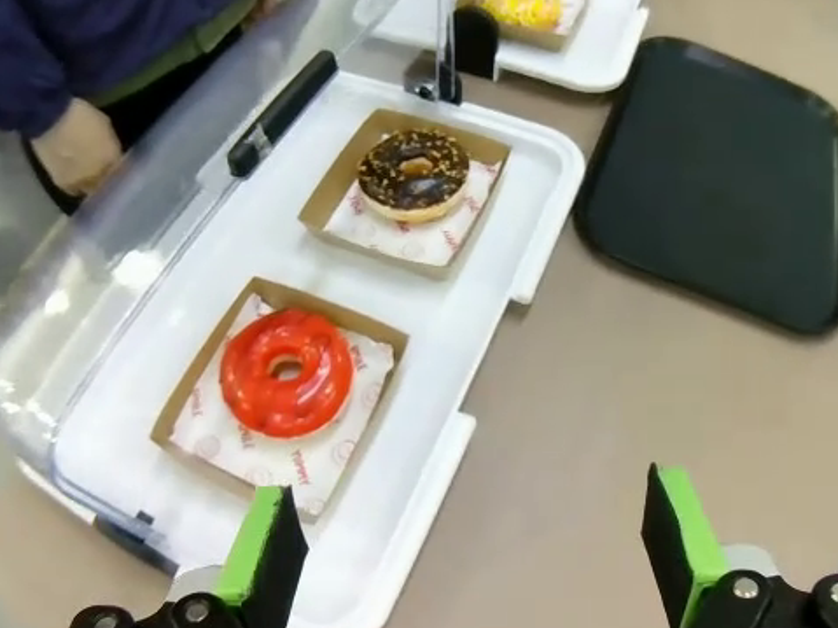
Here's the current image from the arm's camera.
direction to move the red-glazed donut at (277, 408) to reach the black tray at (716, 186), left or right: right
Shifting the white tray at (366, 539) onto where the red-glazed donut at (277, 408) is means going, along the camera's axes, 2.3 inches to the left, 3.2 inches up and 0.6 inches forward.
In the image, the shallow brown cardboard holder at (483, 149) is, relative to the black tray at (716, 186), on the left.
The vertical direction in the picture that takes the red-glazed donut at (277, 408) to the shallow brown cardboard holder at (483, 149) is up.
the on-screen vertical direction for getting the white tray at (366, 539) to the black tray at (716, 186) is up
